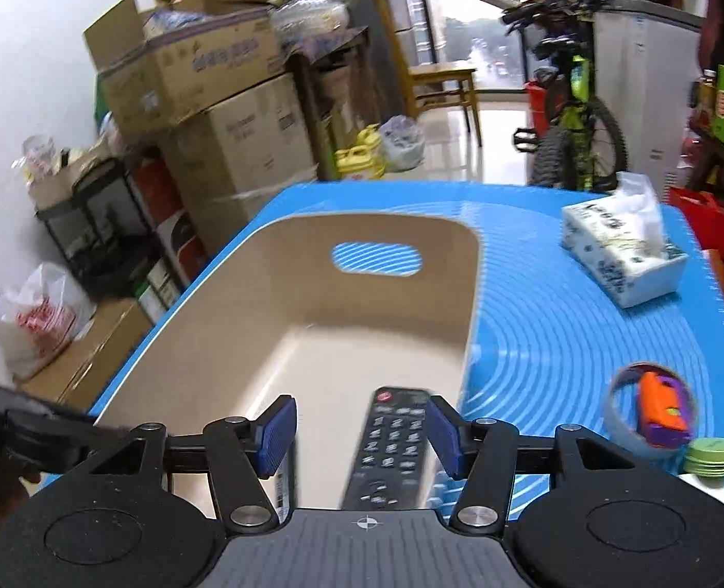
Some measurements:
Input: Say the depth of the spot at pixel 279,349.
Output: The depth is 36.6 centimetres.
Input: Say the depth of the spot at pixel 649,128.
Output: The depth is 96.6 centimetres.
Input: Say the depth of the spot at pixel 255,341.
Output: The depth is 33.9 centimetres.
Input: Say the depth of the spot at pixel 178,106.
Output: The depth is 74.3 centimetres.
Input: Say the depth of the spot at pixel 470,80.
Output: The depth is 164.6 centimetres.
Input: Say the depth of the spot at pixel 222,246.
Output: The depth is 114.5 centimetres.
